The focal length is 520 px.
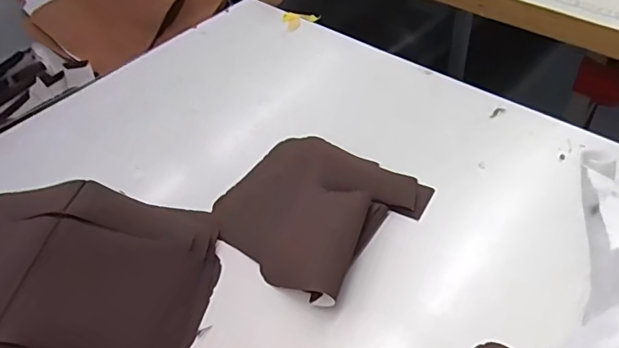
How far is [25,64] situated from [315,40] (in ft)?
1.136

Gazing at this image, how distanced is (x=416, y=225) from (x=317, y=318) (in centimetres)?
10.8

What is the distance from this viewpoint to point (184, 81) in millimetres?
575

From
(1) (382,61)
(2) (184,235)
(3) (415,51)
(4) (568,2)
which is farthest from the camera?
(3) (415,51)

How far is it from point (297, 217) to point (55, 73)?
0.413 meters

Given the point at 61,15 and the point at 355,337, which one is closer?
the point at 355,337

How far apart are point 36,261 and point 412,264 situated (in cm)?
26.8

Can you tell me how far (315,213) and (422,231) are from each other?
0.280 ft

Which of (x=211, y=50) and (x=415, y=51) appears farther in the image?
(x=415, y=51)

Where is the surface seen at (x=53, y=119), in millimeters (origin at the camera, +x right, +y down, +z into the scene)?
(-253, -54, 517)

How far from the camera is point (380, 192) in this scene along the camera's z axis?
407 millimetres

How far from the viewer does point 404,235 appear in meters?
0.402

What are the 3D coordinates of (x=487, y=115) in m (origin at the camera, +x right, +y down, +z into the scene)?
(0.169, -0.055, 0.487)

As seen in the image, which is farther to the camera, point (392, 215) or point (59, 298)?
point (392, 215)

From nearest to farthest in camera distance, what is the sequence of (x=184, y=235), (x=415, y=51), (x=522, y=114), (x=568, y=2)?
(x=184, y=235) < (x=522, y=114) < (x=568, y=2) < (x=415, y=51)

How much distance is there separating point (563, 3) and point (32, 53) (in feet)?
2.175

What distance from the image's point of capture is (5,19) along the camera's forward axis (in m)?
0.718

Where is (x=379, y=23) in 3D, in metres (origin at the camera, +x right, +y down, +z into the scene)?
(0.210, -0.452, 1.545)

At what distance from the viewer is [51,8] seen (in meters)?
0.701

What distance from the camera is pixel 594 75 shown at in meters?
0.909

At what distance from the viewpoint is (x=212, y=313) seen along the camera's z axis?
36.6 cm

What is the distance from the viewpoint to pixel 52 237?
377 mm

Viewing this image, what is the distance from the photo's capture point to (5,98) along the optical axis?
2.045 ft
